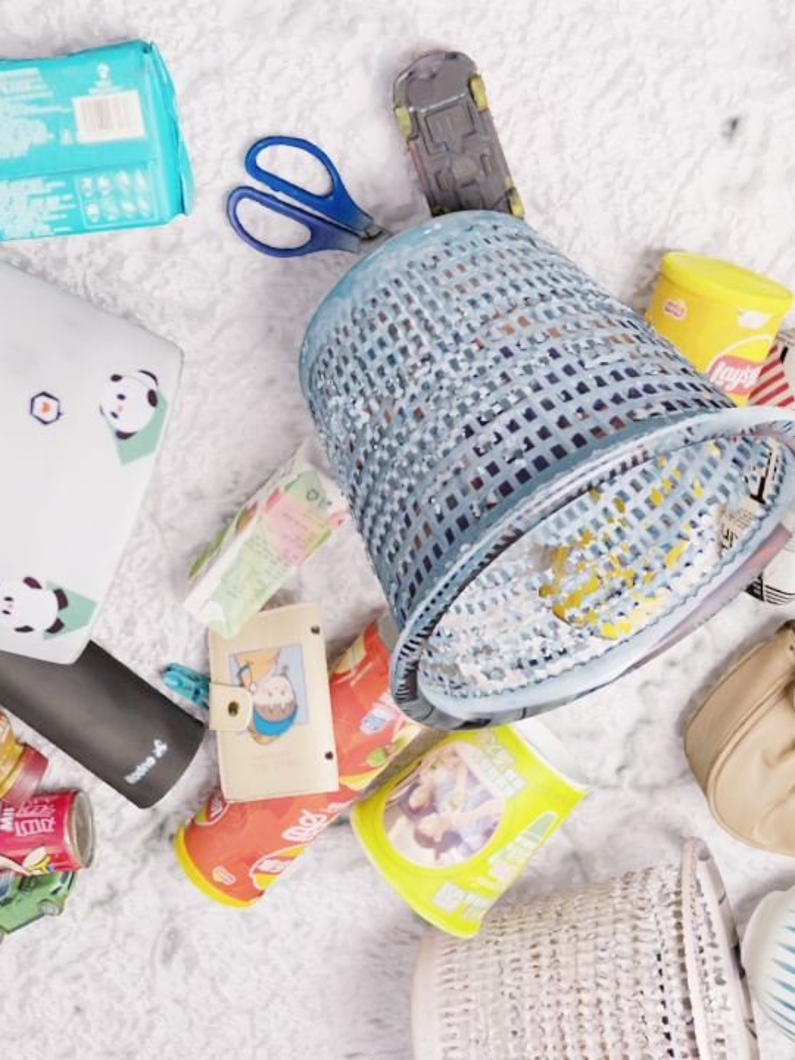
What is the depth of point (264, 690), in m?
0.82
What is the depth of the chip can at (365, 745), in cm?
86.1
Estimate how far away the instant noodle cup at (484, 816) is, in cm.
85.3
